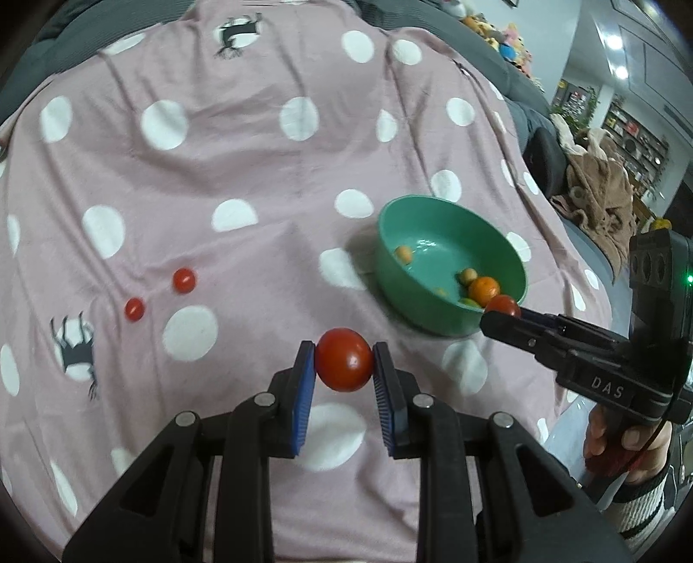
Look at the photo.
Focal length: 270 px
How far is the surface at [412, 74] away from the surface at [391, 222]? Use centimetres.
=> 36.2 cm
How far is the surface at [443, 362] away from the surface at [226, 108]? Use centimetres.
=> 41.7 cm
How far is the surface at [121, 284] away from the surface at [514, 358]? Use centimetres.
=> 50.8 cm
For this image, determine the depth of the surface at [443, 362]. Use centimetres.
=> 27.2 cm
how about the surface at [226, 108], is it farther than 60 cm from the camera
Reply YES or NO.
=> NO
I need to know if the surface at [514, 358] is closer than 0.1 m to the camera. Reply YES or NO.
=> NO
